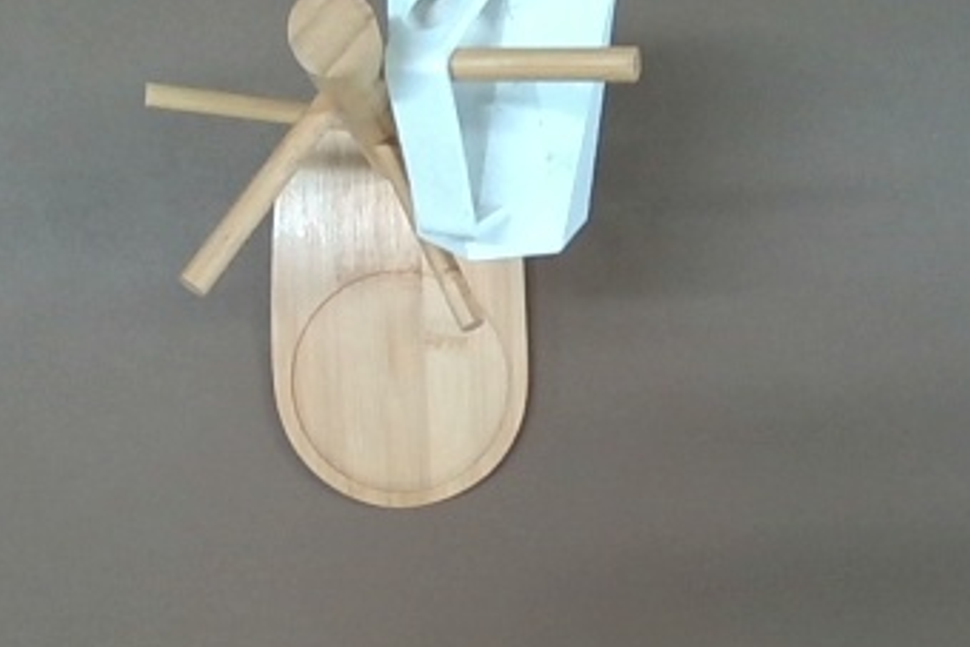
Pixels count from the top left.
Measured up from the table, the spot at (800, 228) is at 0.00 m.
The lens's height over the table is 0.61 m.
